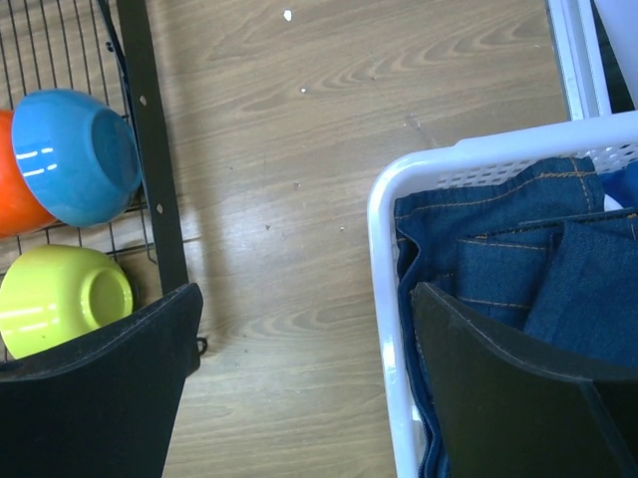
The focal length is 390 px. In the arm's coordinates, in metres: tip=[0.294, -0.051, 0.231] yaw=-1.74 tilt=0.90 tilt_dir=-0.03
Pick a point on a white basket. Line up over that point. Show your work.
White basket: at (479, 161)
Going straight down, the gripper lands at: (354, 267)
Error right in the picture ≈ 0.090 m
Error up in the picture ≈ 0.071 m
Picture right, in the arm's axes = (cos(yaw), sin(yaw)) = (cos(-1.74), sin(-1.74)) = (-0.168, -0.986)
Picture up, in the arm's axes = (-sin(yaw), cos(yaw)) = (0.986, -0.168)
Move = error right * picture right + error up * picture up = 0.090 * (-0.168, -0.986) + 0.071 * (0.986, -0.168) = (0.055, -0.101) m
New position = tip + move = (0.294, -0.051) + (0.055, -0.101) = (0.349, -0.152) m
Distance to move = sqrt(0.055^2 + (-0.101)^2) = 0.115 m
Lined up to begin with (within 0.02 m)? 0.115 >= 0.02, so no
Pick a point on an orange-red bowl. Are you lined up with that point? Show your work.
Orange-red bowl: at (23, 216)
Going straight down, the gripper lands at: (354, 267)
Error right in the picture ≈ -0.272 m
Error up in the picture ≈ 0.047 m
Picture right, in the arm's axes = (cos(yaw), sin(yaw)) = (cos(-1.74), sin(-1.74)) = (-0.168, -0.986)
Picture up, in the arm's axes = (-sin(yaw), cos(yaw)) = (0.986, -0.168)
Move = error right * picture right + error up * picture up = -0.272 * (-0.168, -0.986) + 0.047 * (0.986, -0.168) = (0.092, 0.260) m
New position = tip + move = (0.294, -0.051) + (0.092, 0.260) = (0.386, 0.209) m
Distance to move = sqrt(0.092^2 + 0.260^2) = 0.276 m
Lined up (within 0.02 m)? 0.276 >= 0.02, so no
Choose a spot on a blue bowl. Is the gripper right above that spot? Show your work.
Blue bowl: at (74, 144)
Going straight down, the gripper lands at: (354, 267)
Error right in the picture ≈ -0.198 m
Error up in the picture ≈ 0.096 m
Picture right, in the arm's axes = (cos(yaw), sin(yaw)) = (cos(-1.74), sin(-1.74)) = (-0.168, -0.986)
Picture up, in the arm's axes = (-sin(yaw), cos(yaw)) = (0.986, -0.168)
Move = error right * picture right + error up * picture up = -0.198 * (-0.168, -0.986) + 0.096 * (0.986, -0.168) = (0.128, 0.179) m
New position = tip + move = (0.294, -0.051) + (0.128, 0.179) = (0.422, 0.128) m
Distance to move = sqrt(0.128^2 + 0.179^2) = 0.220 m
Lined up (within 0.02 m)? 0.220 >= 0.02, so no
